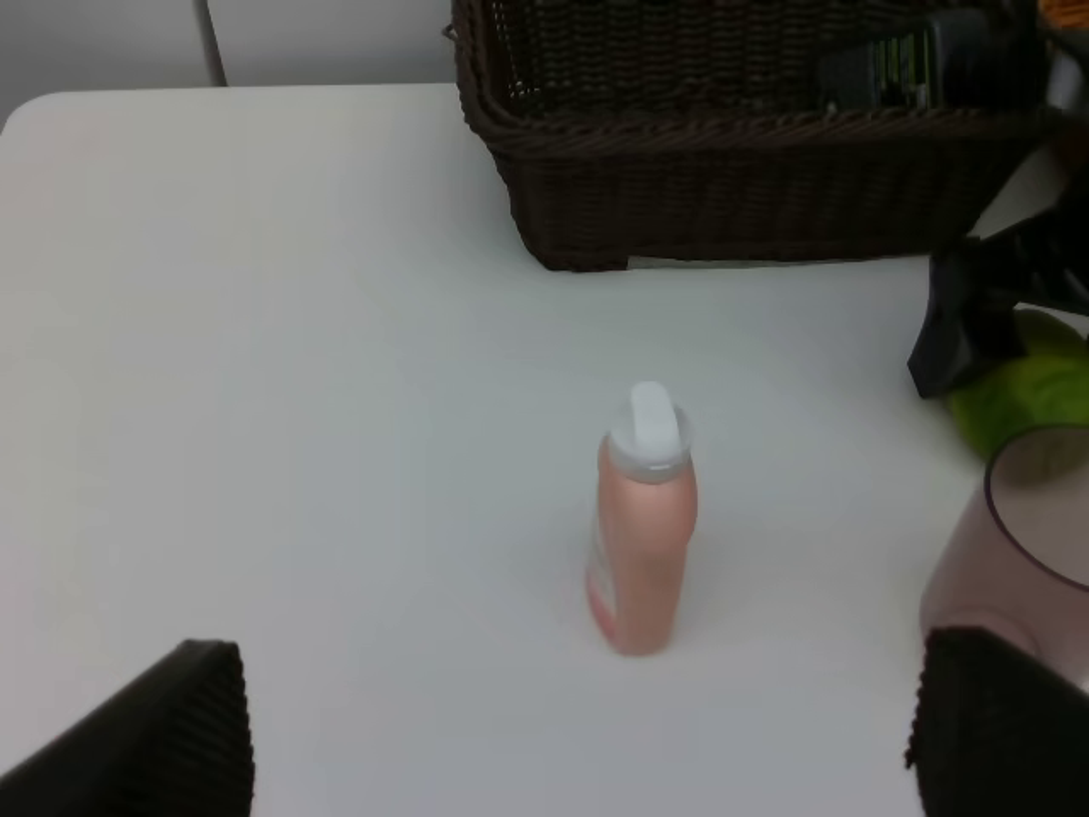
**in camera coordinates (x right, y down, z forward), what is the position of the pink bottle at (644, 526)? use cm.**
(3.0, 3.7, 34.1)

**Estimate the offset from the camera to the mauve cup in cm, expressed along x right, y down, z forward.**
(14.7, 5.2, 33.5)

